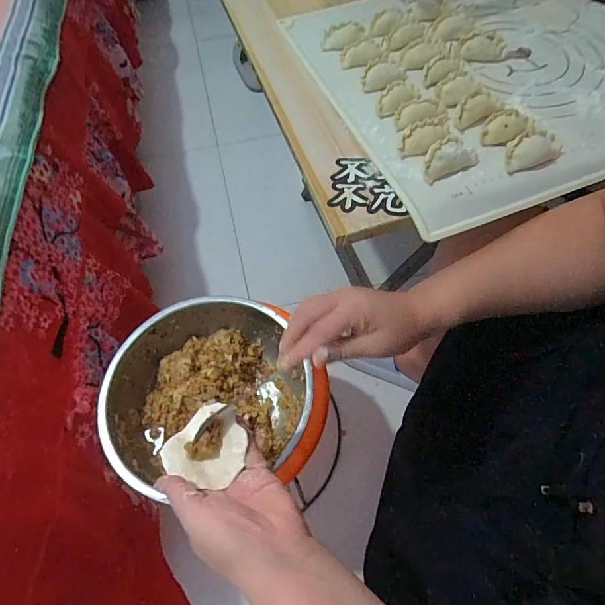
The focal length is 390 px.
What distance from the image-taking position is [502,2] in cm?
52.6

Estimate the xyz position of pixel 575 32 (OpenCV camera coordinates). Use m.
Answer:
(0.346, -0.341, 0.487)

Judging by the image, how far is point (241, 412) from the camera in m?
0.469

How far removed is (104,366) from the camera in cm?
60.4

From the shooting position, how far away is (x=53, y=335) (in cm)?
50.7

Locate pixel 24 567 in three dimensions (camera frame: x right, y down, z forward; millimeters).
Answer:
(-268, 256, 383)

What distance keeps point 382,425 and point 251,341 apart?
39.0 centimetres

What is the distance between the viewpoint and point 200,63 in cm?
147.3

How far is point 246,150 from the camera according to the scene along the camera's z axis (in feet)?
3.739

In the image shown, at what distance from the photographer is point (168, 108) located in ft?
4.152

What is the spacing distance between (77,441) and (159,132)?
100.4cm

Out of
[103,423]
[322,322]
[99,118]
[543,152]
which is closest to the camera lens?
[322,322]

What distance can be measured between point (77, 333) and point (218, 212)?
599 millimetres

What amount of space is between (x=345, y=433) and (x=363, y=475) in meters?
0.084

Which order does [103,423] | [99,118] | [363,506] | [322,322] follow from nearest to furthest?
1. [322,322]
2. [103,423]
3. [363,506]
4. [99,118]

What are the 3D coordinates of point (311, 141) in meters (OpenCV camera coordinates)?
(0.009, -0.163, 0.396)

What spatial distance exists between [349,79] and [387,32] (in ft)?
0.376

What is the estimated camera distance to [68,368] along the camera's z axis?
52.0 centimetres

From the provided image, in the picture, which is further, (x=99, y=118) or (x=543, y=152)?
(x=99, y=118)

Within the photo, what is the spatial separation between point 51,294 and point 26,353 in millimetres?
97

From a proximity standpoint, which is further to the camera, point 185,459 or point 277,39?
point 277,39

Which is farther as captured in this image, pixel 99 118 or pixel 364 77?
pixel 99 118

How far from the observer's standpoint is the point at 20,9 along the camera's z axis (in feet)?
2.076
